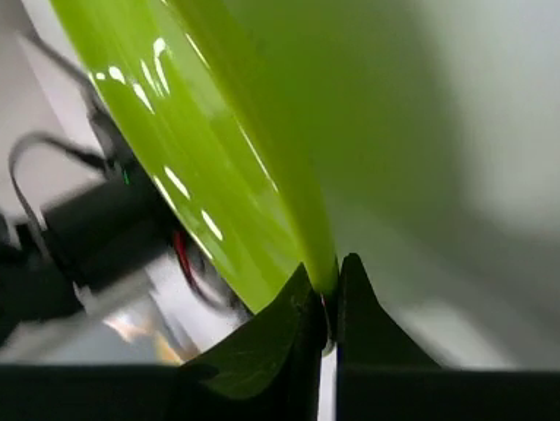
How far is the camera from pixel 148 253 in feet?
1.15

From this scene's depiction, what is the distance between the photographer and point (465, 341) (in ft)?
0.51

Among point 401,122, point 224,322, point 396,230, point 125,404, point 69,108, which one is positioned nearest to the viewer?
point 125,404

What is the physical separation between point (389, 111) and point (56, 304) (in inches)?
9.72

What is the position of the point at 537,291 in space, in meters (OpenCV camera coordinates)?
(0.055, 0.018, 0.118)

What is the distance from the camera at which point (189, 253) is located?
1.200 ft

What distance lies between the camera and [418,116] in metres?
0.12

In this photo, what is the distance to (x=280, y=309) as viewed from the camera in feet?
0.34

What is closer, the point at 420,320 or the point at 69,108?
the point at 420,320

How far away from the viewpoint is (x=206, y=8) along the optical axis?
113 mm

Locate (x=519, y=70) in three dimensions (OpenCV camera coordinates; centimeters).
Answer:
(4.1, -2.4, 9.2)

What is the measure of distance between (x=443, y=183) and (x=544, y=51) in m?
0.05

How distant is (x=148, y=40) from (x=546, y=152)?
0.14 meters

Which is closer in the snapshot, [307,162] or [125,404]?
[125,404]

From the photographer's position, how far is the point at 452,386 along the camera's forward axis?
0.107ft

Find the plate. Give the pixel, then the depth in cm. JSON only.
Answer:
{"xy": [176, 124], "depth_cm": 20.9}

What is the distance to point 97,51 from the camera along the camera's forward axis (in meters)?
0.22

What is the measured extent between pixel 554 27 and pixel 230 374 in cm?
6.9
